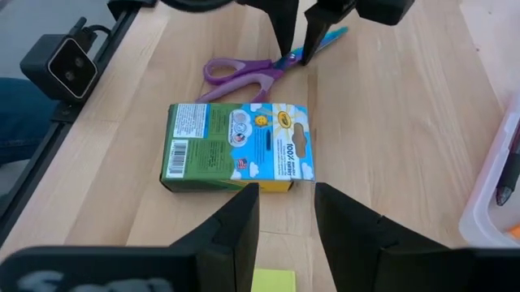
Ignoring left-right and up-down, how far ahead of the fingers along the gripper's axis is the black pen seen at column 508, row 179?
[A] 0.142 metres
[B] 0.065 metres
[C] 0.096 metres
[C] 0.096 metres
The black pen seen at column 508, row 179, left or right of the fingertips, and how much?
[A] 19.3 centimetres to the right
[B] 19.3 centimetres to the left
[A] 19.3 centimetres to the right
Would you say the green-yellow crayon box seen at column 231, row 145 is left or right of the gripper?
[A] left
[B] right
[A] left
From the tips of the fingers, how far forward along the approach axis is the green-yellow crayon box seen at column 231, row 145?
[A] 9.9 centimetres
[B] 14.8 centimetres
[A] 9.9 centimetres
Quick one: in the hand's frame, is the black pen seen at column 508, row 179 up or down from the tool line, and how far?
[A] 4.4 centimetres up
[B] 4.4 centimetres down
[B] 4.4 centimetres down
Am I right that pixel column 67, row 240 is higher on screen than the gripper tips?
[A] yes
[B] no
[B] no
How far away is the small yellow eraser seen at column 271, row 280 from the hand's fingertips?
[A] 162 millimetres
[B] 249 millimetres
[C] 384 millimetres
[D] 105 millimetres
[D] 105 millimetres
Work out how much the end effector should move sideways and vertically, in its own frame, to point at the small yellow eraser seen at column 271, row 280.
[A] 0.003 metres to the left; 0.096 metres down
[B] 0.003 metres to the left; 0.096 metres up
[A] 0.003 metres to the left; 0.096 metres down
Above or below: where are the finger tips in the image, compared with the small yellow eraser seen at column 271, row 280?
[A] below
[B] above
[B] above
